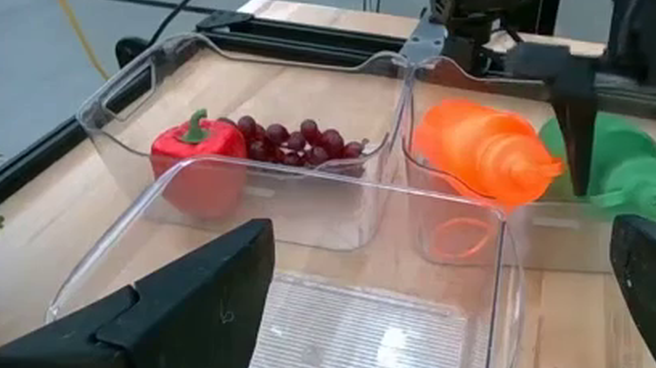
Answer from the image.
**In order to align with the red pepper near column 203, row 192, should the arm translate left or right? Tell me briefly.**
From what I can see, left.

**In the image from the wrist camera, what shift lines the gripper up on the container near column 388, row 333? Tell me briefly.**
16 mm left and 204 mm down, roughly.

**In the approach direction, what's the distance between the fingertips and the red pepper near column 203, row 192? Tell me briefly.**
Around 278 mm forward.

**Determine if the end effector, advanced 400 mm along its pointing direction, would still be short of the container near column 388, row 333. (yes/no)**
No

